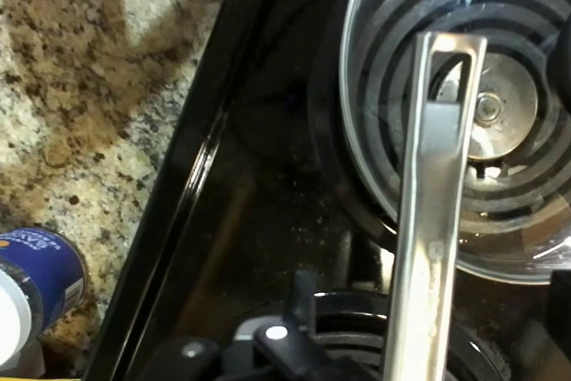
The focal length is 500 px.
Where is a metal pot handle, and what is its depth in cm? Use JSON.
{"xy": [427, 237], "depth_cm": 17.2}
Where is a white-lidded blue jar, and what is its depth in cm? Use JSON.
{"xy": [34, 271], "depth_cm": 29.1}
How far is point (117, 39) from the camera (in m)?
0.306
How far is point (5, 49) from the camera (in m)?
0.306
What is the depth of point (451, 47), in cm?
15.0
